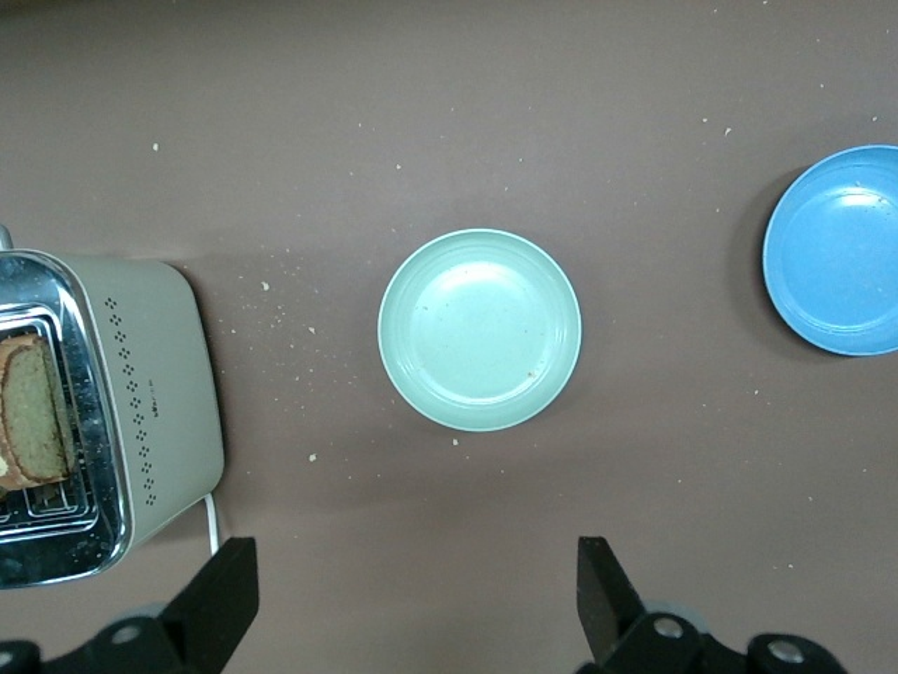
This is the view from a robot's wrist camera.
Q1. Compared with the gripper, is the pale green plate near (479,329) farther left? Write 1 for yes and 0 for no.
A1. 0

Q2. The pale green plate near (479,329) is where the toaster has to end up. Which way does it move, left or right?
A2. right

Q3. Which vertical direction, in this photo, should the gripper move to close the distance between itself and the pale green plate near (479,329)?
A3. up

